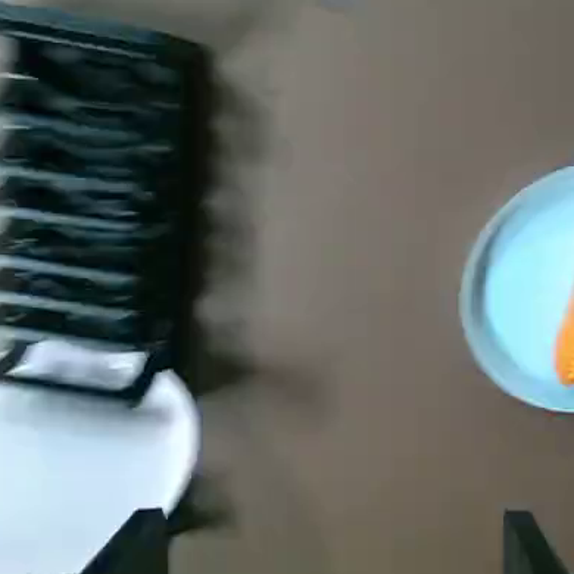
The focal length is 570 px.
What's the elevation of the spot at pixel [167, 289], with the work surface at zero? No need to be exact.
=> 1 in
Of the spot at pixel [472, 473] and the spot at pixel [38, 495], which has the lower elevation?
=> the spot at pixel [472, 473]
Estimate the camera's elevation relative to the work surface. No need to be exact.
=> 16 in
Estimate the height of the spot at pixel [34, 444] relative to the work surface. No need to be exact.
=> 3 in
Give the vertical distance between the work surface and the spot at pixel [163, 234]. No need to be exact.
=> 1 in
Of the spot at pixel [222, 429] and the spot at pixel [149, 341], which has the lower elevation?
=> the spot at pixel [222, 429]
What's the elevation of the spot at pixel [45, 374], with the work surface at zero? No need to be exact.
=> 2 in
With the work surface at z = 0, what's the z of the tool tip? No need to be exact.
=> 11 in
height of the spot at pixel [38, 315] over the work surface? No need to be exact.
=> 2 in
